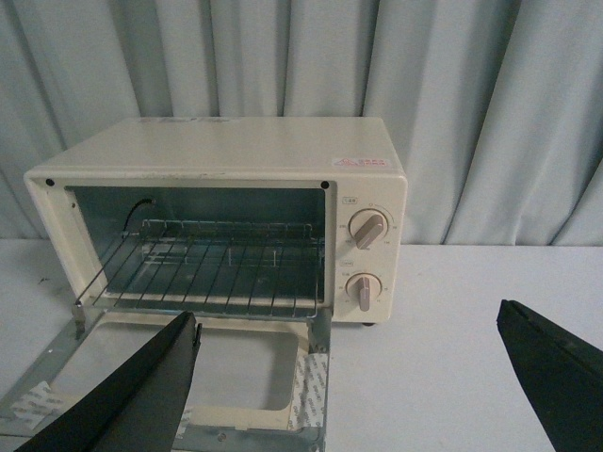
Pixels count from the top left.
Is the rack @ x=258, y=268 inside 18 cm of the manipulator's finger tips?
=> No
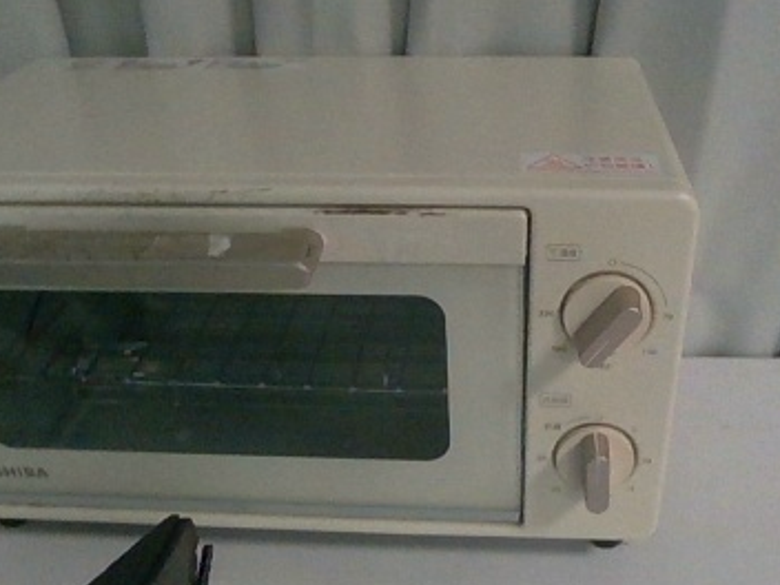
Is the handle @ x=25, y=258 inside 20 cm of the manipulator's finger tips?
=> No
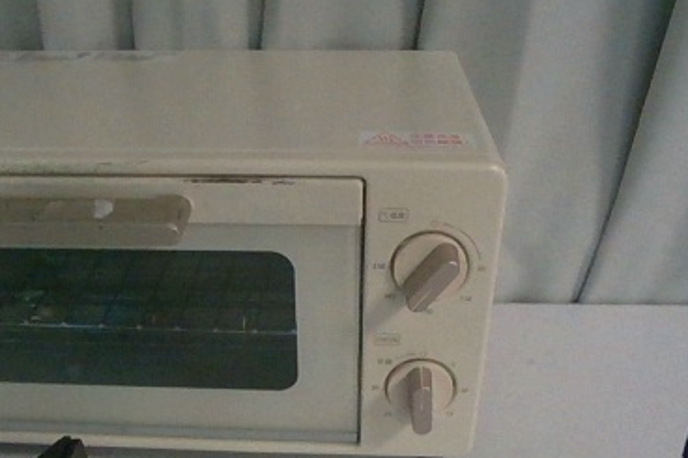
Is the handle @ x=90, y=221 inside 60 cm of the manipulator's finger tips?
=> Yes
